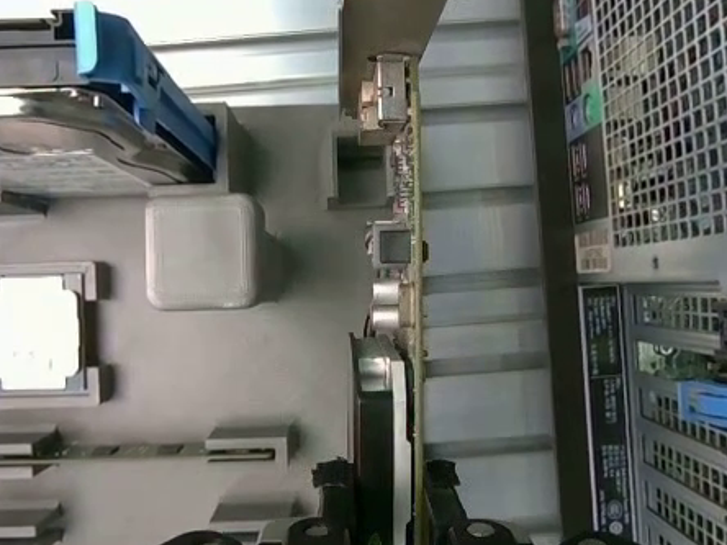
1. Work out how far the gpu at (x=405, y=231) is from the processor at (x=30, y=334). [centimeters]
distance from the gpu at (x=405, y=231) to the processor at (x=30, y=334) is roughly 20.8 cm
2. Can you measure the point at (x=192, y=128) to the blue caddy at (x=10, y=118), in centimeters?
Straight-line distance, the point at (x=192, y=128) to the blue caddy at (x=10, y=118): 8.0 cm.
3. How much is the distance from the memory stick at (x=110, y=447) to the point at (x=568, y=63), in centimeters?
Between the memory stick at (x=110, y=447) and the point at (x=568, y=63), the distance is 26.9 cm.
4. How far does the point at (x=275, y=360) sit from the grey tray at (x=305, y=378), in centimeters?
The point at (x=275, y=360) lies at a distance from the grey tray at (x=305, y=378) of about 1.6 cm.
5. Need depth of the memory stick at (x=110, y=447) from the camera. [centimeters]
The memory stick at (x=110, y=447) sits 29.1 cm from the camera.
6. I need to know: is the blue caddy at (x=10, y=118) over 7 cm from the camera?
Yes
